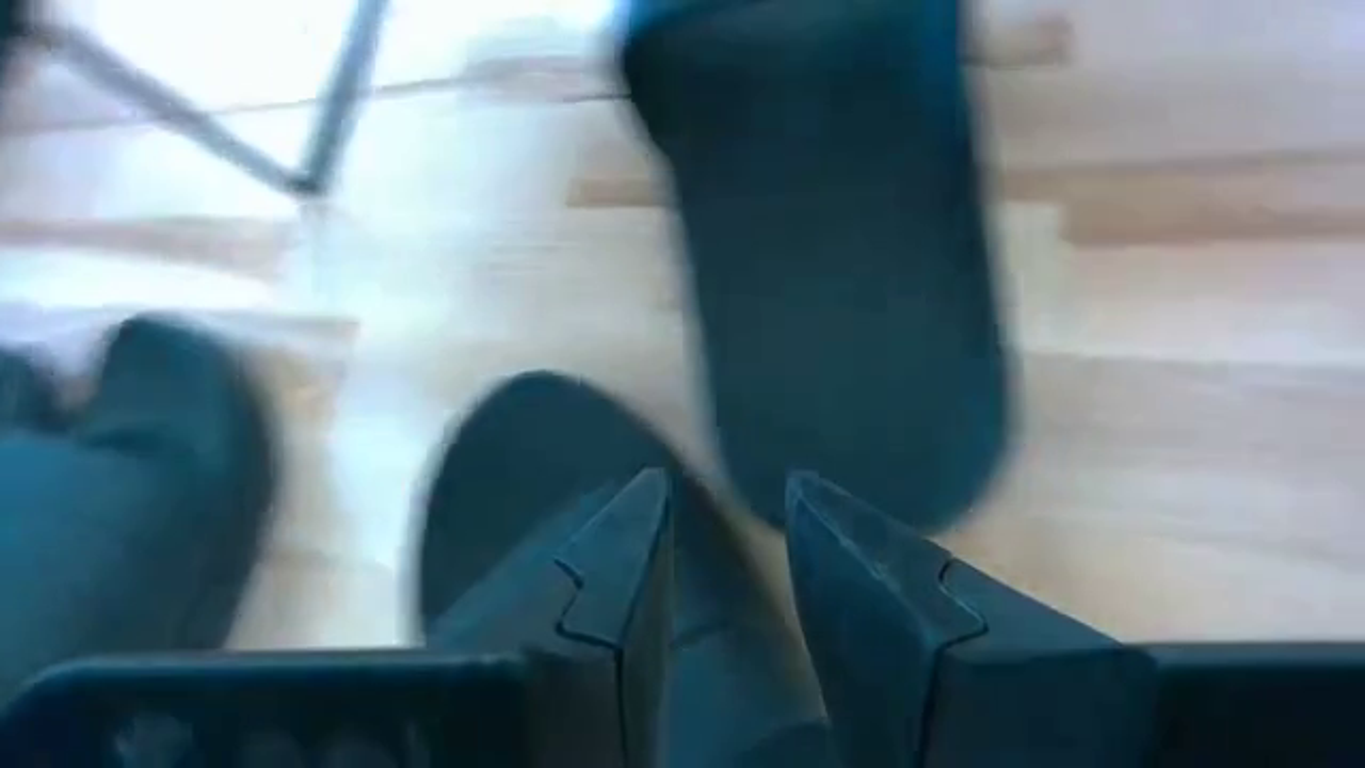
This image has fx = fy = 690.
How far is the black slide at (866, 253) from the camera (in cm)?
18.4
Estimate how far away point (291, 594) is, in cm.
24.5
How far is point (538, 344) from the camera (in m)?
0.23
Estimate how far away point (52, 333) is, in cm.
34.2
